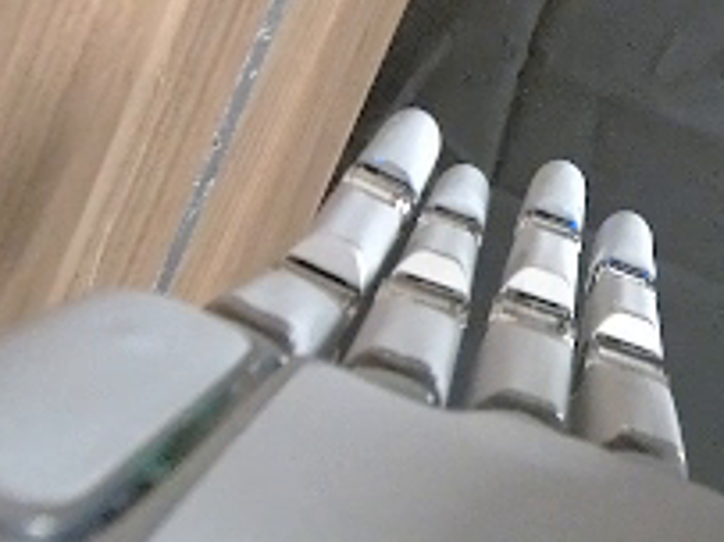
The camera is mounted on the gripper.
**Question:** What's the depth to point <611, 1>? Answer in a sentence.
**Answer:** The camera sees point <611, 1> at a depth of 54.9 centimetres.

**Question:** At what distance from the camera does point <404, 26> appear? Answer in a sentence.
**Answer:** The estimated depth of point <404, 26> from the camera is 58.8 centimetres.

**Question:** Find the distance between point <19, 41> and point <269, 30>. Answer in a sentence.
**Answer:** A string stretched from point <19, 41> to point <269, 30> would measure 15.0 centimetres.

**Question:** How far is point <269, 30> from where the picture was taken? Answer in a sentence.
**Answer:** Point <269, 30> appears at a camera distance of 33.7 centimetres.

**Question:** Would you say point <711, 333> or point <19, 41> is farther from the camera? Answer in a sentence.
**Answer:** As for point <711, 333> and point <19, 41>, the farther away is point <711, 333>.

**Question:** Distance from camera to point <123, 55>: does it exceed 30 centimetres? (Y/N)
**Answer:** N

